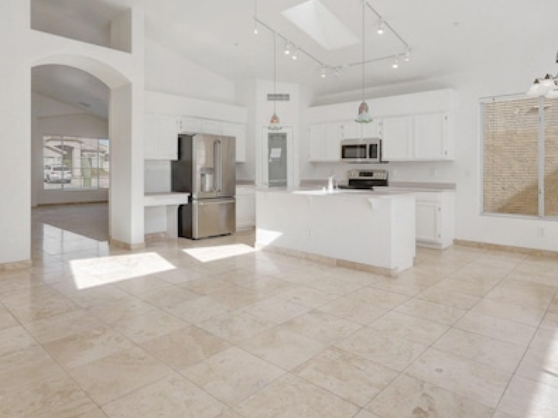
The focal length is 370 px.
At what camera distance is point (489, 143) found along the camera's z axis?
641 cm

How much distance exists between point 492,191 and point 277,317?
4872 mm

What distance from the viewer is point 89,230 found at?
735cm

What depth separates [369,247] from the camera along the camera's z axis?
4.74m

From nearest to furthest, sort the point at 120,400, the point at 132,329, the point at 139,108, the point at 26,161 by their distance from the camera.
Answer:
the point at 120,400
the point at 132,329
the point at 26,161
the point at 139,108

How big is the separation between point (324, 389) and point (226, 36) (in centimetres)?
551

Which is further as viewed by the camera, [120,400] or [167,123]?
[167,123]

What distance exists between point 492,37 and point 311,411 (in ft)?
17.9

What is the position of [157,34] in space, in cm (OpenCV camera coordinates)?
(-219, -313, 628)

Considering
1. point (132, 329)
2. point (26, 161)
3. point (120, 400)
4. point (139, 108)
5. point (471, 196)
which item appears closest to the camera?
point (120, 400)

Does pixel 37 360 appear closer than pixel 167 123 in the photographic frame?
Yes

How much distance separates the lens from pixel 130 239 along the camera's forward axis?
5.67 metres

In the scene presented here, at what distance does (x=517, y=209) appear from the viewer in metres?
6.32

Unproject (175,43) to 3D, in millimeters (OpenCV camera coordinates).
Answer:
(-1916, -3070, 6506)

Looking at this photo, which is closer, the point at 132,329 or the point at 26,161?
the point at 132,329

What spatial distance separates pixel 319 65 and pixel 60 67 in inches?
228

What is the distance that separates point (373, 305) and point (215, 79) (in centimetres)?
589

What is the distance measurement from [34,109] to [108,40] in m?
6.04

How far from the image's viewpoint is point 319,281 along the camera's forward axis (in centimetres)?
435

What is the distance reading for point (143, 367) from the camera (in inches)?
95.4

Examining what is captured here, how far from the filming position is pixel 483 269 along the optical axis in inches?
206

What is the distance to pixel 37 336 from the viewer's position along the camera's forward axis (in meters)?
2.77

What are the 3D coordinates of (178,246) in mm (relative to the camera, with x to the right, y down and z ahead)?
(-1671, 594, 6092)
